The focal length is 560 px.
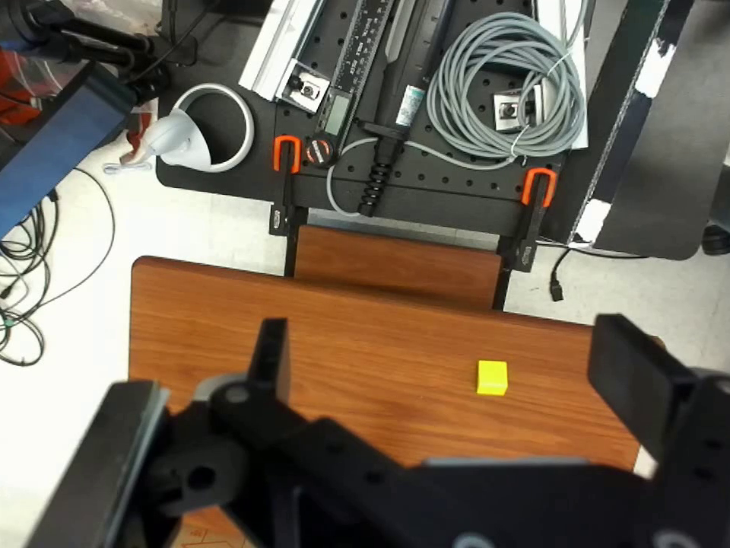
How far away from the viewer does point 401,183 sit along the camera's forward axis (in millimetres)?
596

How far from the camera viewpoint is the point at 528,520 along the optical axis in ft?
0.28

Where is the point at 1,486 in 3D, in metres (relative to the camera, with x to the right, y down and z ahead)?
(-1.214, 0.710, 1.827)

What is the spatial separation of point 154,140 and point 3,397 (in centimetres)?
160.9

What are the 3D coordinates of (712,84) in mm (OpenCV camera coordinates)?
(331, -180, 542)

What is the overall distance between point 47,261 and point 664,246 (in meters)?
1.62

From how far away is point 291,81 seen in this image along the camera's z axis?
1.897 feet

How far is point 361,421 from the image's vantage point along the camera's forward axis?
2.151 feet

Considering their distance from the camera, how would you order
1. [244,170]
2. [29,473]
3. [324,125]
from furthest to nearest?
1. [29,473]
2. [244,170]
3. [324,125]

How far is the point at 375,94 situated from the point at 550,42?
172 mm

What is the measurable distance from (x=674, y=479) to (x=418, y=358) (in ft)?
1.80

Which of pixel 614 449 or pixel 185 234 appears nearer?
pixel 614 449

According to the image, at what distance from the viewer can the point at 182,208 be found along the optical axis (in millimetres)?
1531

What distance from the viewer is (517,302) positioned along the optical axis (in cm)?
148.8

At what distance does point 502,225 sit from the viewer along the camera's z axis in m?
0.60

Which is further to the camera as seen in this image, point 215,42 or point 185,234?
point 185,234

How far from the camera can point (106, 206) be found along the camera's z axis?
5.109ft

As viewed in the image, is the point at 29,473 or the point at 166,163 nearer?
the point at 166,163

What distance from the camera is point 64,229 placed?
62.55 inches

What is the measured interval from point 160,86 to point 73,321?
1.28 metres

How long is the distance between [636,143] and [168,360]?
56.4 cm

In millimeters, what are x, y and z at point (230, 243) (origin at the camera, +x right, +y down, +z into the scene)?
(-374, -83, 1535)

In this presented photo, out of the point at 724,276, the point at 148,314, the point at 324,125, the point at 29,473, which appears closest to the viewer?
the point at 324,125
